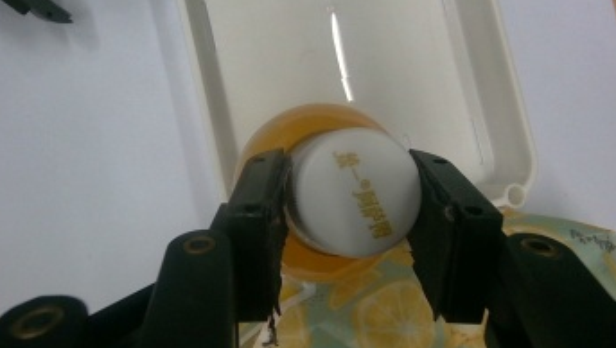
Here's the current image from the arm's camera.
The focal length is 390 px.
Seen from the camera, which is farther off, pixel <119, 137> or pixel <566, 122>? The farther one is pixel <566, 122>.
Please report the distance between the lens and pixel <392, 174>. 92 mm or so.
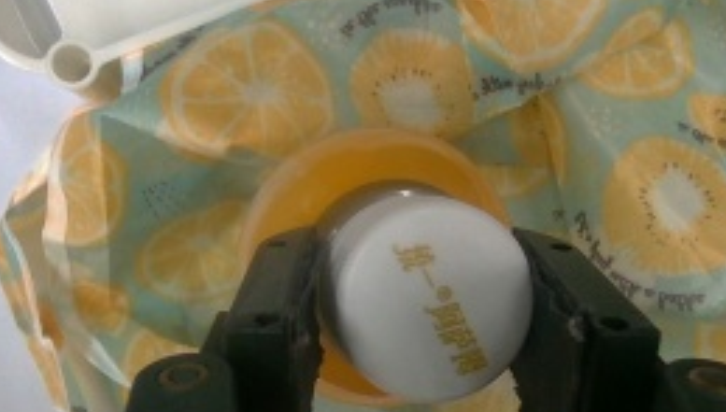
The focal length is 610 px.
Seen from the camera, which is farther off, pixel <407, 107> or pixel <604, 292>? The farther one is pixel <407, 107>.
Please report the distance between the lens and pixel <155, 200>. 198 mm or so.
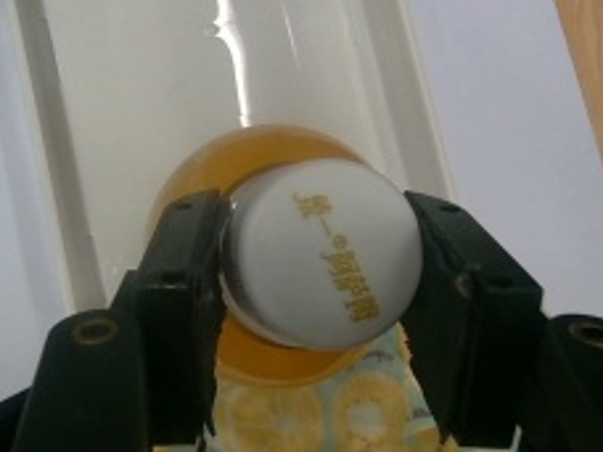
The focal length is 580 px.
Seen from the camera, which is farther off, pixel <231, 62> or pixel <199, 344>? The farther one is pixel <231, 62>.
Please report the distance between the lens and pixel <387, 265>. 93 mm or so.
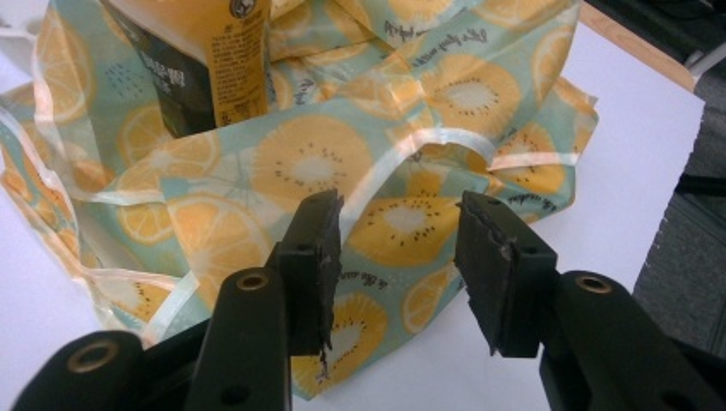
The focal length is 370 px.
Seen from the camera, which is farther off, pixel <401, 52> or pixel <648, 127>? The farther one is pixel <648, 127>.
Please report the distance between the lens and pixel <569, 84>. 197 mm or so.
